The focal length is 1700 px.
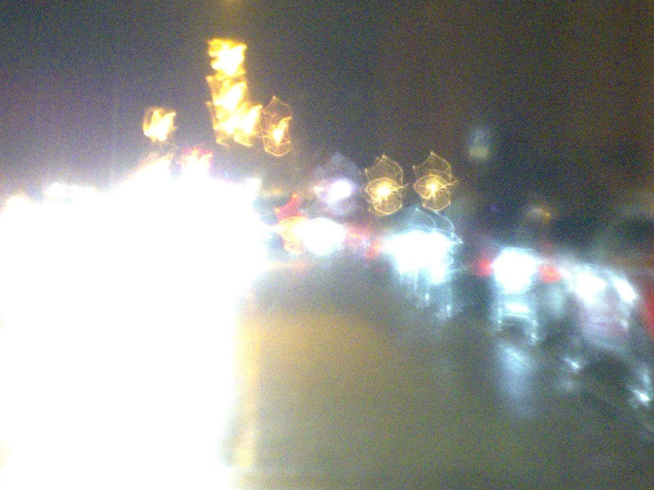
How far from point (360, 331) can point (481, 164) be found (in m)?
18.4

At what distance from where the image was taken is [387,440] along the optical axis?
11297mm

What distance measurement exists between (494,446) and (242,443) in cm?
167

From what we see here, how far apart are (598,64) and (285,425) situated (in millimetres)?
51165

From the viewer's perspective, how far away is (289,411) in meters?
12.8

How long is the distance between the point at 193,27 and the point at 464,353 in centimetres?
3291

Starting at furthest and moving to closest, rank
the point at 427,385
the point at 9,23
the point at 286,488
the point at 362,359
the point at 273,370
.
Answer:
1. the point at 9,23
2. the point at 362,359
3. the point at 273,370
4. the point at 427,385
5. the point at 286,488

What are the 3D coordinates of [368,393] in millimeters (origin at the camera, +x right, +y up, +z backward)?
(348, -1233, -14173)

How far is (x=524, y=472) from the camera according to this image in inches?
397

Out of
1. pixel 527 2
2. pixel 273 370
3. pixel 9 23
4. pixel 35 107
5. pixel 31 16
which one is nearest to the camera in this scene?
pixel 273 370

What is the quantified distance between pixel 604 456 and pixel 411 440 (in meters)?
1.27

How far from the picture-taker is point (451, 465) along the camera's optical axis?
10.2m

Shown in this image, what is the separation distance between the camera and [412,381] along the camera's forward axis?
594 inches

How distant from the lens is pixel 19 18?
172 feet

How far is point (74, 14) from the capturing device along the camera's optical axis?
48.1m

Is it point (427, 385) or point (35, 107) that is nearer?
point (427, 385)

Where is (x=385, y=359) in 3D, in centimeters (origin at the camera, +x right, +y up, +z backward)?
(61, -119, -1785)

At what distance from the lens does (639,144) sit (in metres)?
52.9

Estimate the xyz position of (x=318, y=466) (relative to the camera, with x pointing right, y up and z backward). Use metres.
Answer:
(-0.05, -1.32, -10.15)

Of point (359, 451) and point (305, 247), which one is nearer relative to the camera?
point (359, 451)

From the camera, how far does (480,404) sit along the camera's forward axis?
13.4 meters

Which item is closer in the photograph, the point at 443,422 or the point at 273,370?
the point at 443,422

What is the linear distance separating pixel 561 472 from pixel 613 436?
5.22 ft
